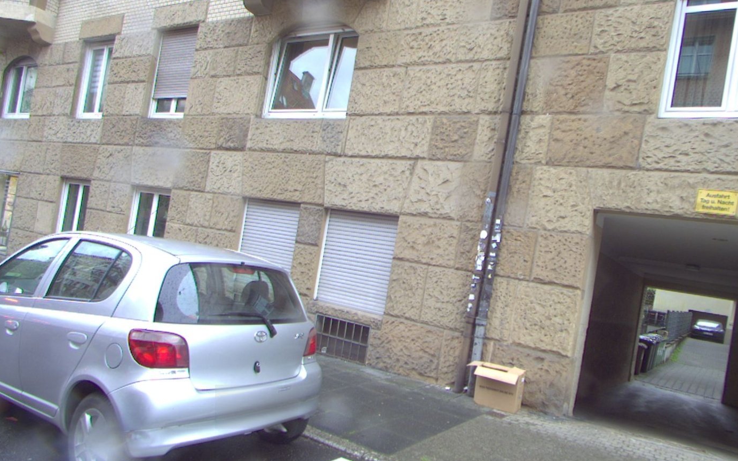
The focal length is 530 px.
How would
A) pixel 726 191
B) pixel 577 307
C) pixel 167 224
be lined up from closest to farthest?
pixel 726 191, pixel 577 307, pixel 167 224

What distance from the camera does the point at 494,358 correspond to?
635cm

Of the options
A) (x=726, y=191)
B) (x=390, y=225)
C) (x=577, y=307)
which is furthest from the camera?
(x=390, y=225)

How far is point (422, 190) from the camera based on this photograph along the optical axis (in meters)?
7.29

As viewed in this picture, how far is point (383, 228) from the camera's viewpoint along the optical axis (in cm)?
774

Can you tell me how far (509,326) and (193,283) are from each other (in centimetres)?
402

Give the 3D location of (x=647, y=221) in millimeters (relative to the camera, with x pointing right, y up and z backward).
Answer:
(3415, 110, -6193)

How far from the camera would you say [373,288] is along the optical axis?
7.70m

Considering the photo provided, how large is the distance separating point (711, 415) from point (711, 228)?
6.33 meters

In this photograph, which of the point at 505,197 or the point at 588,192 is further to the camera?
the point at 505,197

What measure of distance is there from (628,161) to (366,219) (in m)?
3.71

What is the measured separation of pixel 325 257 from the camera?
8291mm

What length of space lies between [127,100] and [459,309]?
29.3 feet

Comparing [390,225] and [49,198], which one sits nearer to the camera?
[390,225]

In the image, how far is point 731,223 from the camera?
519 cm

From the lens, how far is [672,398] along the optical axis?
1178 centimetres

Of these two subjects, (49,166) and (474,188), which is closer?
(474,188)

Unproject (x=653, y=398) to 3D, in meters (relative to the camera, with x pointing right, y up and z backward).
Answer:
(6.32, -3.58, -10.92)

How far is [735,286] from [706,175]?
29.6 feet

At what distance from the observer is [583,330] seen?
20.1ft

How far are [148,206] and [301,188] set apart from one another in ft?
16.2

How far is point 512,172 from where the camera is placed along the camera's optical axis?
6.46 m

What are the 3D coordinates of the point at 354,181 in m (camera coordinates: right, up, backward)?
(-0.20, 0.71, -8.00)
